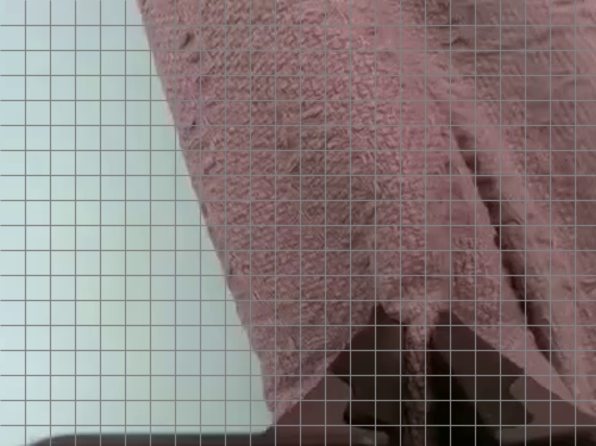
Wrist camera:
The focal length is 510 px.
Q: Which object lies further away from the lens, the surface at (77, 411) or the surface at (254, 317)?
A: The farther one is the surface at (77, 411).
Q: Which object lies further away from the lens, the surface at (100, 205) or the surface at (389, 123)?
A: The surface at (100, 205) is further away.
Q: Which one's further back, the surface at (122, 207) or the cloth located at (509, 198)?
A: The surface at (122, 207) is further away.
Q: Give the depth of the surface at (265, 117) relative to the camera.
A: Looks like 115 millimeters.
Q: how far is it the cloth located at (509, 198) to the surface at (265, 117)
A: It comes to 60 millimeters.
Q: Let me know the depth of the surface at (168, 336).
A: About 132 millimeters from the camera.
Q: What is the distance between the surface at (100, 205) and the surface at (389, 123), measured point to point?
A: 89 millimeters
